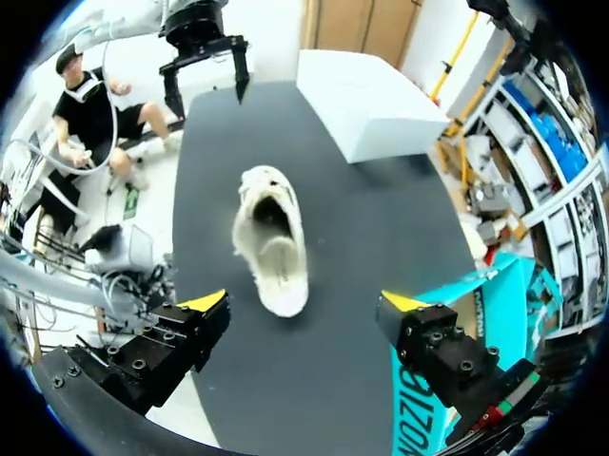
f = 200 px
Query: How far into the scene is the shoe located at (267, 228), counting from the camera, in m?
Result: 0.297 metres or so.
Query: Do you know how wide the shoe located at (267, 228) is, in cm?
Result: Around 9.6 centimetres, I'd say.
